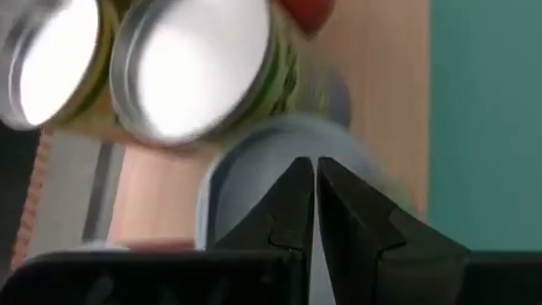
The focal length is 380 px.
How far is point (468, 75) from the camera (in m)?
0.32
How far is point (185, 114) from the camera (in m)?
0.12
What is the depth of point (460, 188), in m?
0.30
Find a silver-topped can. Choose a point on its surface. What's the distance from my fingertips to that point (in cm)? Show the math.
Where the fingertips would meet: at (315, 173), depth ≈ 11.0 cm
Silver-topped can: at (215, 69), depth ≈ 12.5 cm
Forward = object depth − fingertip depth = 12.5 − 11.0 = 1.5 cm
Right of the fingertips ≈ -3.2 cm
Down from the fingertips ≈ -3.2 cm
Total distance = √(forward² + right² + down²) = √(1.5² + (-3.2)² + (-3.2)²) = 4.8 cm
